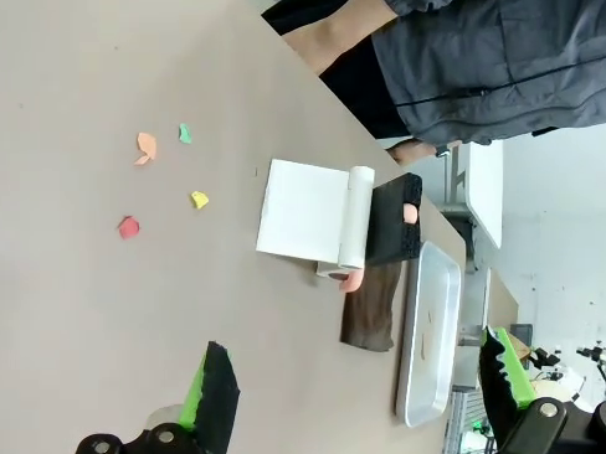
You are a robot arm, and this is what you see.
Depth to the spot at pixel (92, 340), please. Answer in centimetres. 30.3cm.
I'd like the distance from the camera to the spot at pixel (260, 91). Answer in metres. 0.471m.
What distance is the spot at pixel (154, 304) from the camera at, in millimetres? 354mm.
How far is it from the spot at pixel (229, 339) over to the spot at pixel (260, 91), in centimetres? 26.2cm.
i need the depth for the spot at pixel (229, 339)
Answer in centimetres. 42.5cm.
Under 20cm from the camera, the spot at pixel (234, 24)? No.
